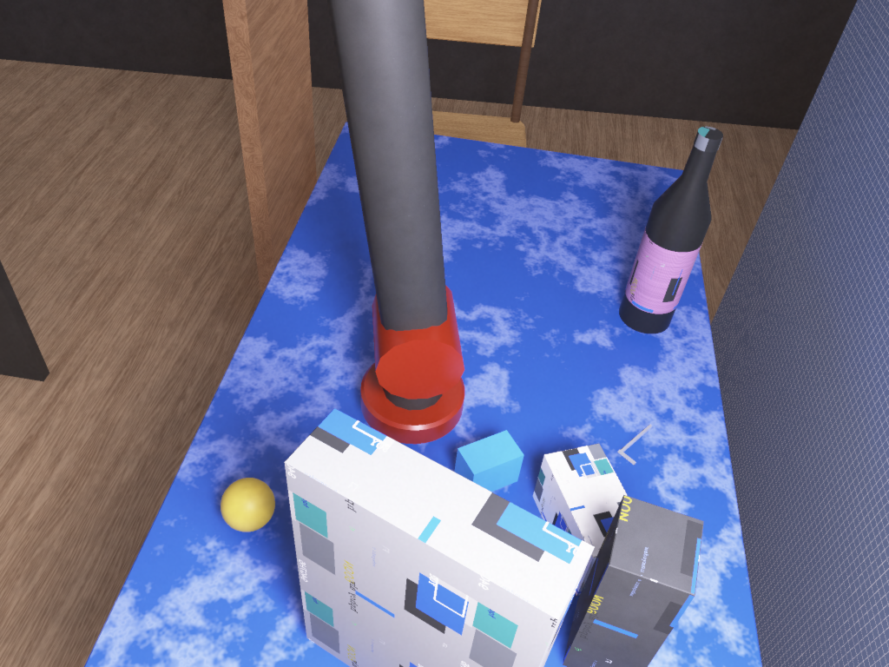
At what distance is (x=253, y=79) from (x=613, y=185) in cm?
82.5

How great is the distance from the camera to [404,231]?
2.351 ft

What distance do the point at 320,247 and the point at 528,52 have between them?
3.929 feet

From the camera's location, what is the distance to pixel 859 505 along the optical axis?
0.937 metres

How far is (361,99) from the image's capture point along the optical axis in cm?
62.3

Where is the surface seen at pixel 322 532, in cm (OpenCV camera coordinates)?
(-9.2, 15.1, 57.1)

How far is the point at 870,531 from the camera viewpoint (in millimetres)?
902

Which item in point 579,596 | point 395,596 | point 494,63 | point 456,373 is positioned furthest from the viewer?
point 494,63

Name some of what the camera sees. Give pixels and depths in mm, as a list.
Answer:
- hex key [631,443]: 936 mm
- bottle [671,241]: 970 mm

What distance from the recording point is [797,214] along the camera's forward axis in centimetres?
127.6

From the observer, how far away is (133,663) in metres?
0.712

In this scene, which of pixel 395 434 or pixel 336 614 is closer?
pixel 336 614

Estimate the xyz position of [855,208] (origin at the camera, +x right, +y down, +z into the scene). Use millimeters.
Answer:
(582, -176, 1069)

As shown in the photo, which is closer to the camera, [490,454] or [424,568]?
[424,568]

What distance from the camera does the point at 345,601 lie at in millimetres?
630

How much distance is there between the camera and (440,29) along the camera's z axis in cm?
206.1

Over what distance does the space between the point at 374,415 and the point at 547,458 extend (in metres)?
0.217

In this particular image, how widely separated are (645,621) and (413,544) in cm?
25.2
